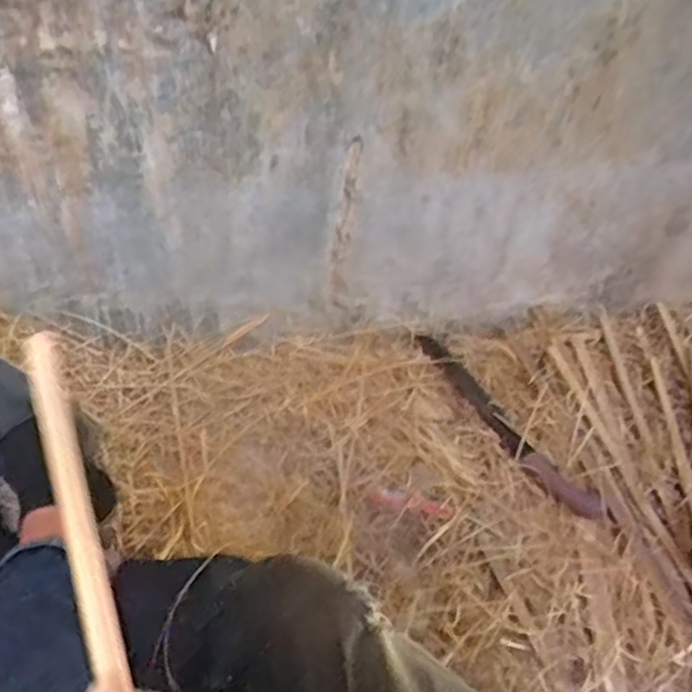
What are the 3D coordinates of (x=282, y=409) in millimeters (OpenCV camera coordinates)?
(-96, 96, 1058)

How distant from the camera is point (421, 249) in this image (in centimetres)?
112.6

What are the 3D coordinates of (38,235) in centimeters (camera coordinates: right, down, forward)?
(-40.8, -14.7, 93.6)

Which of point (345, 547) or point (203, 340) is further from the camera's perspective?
point (203, 340)

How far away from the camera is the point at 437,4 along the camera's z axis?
86.8cm

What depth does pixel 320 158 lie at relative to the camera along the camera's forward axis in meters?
0.977

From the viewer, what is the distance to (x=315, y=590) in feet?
2.033

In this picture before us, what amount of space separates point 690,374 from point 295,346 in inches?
26.07

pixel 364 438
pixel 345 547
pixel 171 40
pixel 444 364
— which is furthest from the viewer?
pixel 444 364

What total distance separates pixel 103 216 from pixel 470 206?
53.6 cm

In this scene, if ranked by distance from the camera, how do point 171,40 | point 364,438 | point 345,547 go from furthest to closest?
point 364,438, point 345,547, point 171,40

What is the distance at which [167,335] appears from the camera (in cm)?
108.8

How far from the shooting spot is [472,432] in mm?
1071

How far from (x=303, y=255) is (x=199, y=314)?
0.599 ft

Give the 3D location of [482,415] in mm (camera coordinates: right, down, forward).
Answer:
(213, 108, 1101)

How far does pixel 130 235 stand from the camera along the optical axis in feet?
3.181

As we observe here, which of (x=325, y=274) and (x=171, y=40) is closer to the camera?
(x=171, y=40)

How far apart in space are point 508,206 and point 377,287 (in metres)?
0.241

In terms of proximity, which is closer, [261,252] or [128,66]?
[128,66]

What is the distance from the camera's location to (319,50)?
0.873m

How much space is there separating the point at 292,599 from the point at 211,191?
1.849 feet

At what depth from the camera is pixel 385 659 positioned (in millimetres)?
555

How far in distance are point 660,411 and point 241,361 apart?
0.663 metres
